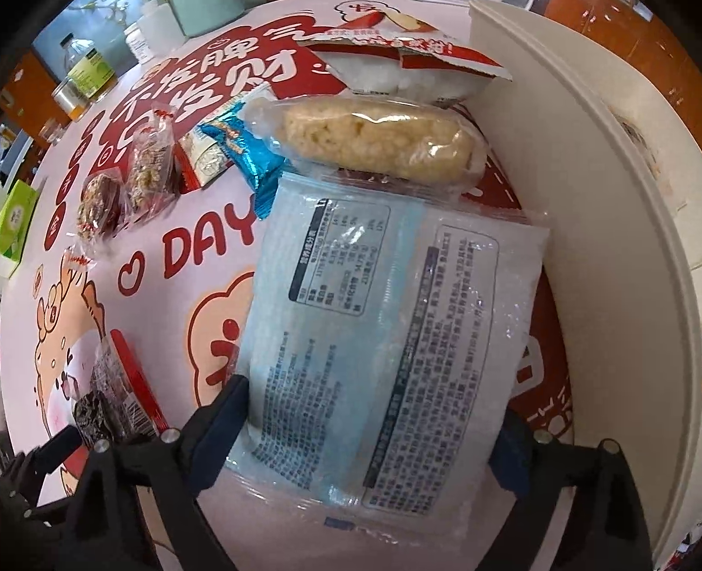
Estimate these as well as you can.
Give me the depth of the big pale blue packet at x=382, y=333. Answer in millimeters.
Somewhere near 90 millimetres.
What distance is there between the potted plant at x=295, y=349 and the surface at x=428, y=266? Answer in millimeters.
I can't see the potted plant here.
The red-and-white pouch at x=400, y=67 is how far from the camera? Answer in millimeters.
Close to 93 millimetres.
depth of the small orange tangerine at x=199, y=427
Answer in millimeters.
The camera can't see the small orange tangerine from here.
Where along the depth axis is the small blue wrapper, counting from the camera? Answer in millimeters.
It's roughly 124 millimetres from the lens.
Depth estimate for the surface at x=310, y=202, please. Answer in millimeters.
114 millimetres or so.
